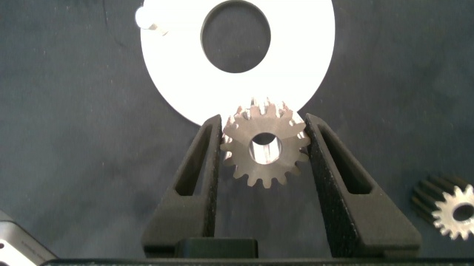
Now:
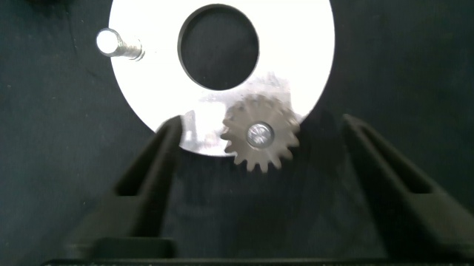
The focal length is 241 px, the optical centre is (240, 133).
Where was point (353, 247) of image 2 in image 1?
hidden
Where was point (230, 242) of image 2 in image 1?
[237, 209]
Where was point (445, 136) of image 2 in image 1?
[431, 116]
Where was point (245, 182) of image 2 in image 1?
hidden
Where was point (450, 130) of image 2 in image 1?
[435, 111]
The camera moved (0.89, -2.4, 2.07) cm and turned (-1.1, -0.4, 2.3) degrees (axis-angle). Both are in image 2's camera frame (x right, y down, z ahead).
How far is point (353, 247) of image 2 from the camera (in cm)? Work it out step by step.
In image 1: hidden, so can't triangulate
Estimated depth ≈ 18.1 cm
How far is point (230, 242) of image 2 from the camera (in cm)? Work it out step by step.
In image 1: (237, 209)
Lens distortion: small
Without the rotation = (237, 209) rotated by (1.1, 0.4, -2.3) degrees = (242, 204)
Shift in y = 204 - 242 = -38 px
Pixels from centre = 204 - 133 = 71 px
Depth = (focal length * move down - pixels from centre * move ahead) / shift = (241 * (-2.4) - 71 * 2.07) / (-38) = (-578.4 - 146.97) / (-38) = -725.37 / (-38) = 19.1 cm
